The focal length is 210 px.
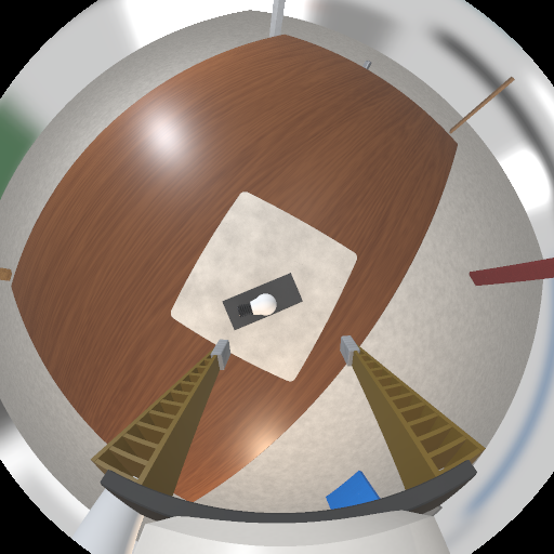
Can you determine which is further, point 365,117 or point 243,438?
point 365,117

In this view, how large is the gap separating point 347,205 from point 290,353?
39.5 centimetres

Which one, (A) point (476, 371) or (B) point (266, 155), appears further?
(A) point (476, 371)

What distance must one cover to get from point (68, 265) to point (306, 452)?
5.650ft

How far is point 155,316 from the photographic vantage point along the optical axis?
42.8 centimetres

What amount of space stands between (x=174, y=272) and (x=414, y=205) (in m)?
0.706

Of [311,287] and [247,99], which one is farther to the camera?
[247,99]

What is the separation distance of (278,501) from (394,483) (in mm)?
1225

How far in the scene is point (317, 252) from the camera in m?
0.477

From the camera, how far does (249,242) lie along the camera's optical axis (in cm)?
46.5

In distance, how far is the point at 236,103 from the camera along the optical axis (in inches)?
19.97

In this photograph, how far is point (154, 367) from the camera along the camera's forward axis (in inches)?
16.33

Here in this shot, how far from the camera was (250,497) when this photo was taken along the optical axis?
1.025 metres

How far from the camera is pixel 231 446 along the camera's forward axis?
16.08 inches

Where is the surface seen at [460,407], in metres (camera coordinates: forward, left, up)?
(1.263, -1.938, -1.382)

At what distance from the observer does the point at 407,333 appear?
4.172ft

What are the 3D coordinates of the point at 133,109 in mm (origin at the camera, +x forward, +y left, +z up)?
(477, 557, 644)

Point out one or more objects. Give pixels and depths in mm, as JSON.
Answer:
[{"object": "bulb", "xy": [259, 306], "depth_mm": 378}, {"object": "box", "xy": [275, 288], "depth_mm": 421}]
